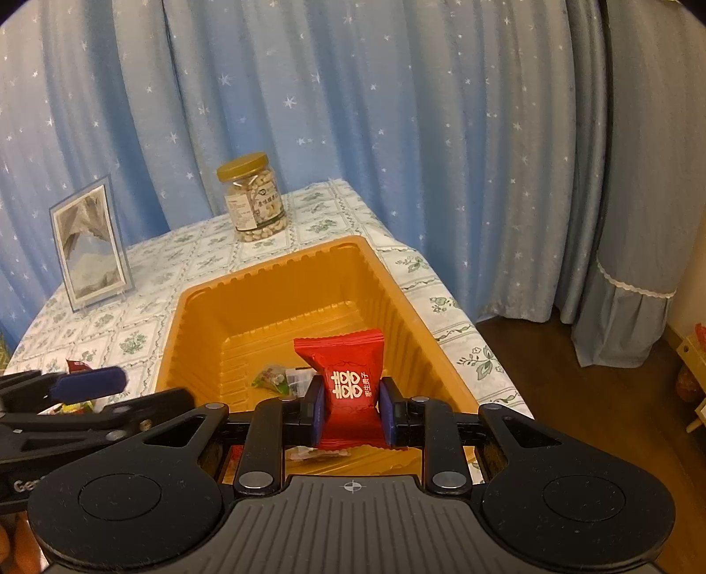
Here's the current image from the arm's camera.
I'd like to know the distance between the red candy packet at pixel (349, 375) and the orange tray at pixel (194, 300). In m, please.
0.26
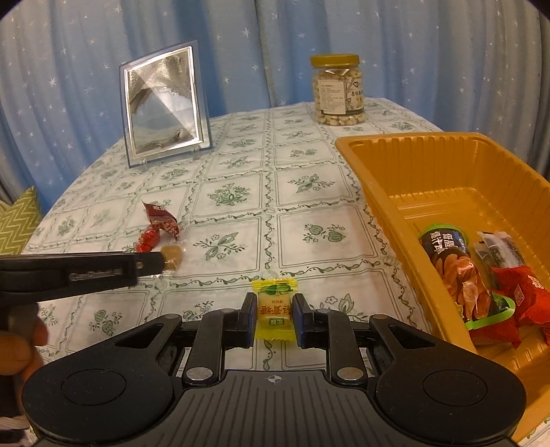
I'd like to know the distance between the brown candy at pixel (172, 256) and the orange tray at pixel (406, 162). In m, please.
0.25
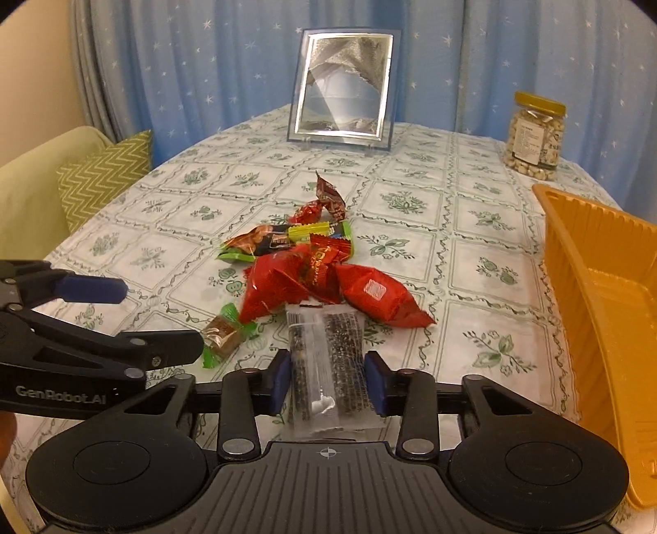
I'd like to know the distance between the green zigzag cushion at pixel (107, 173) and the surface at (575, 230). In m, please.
1.09
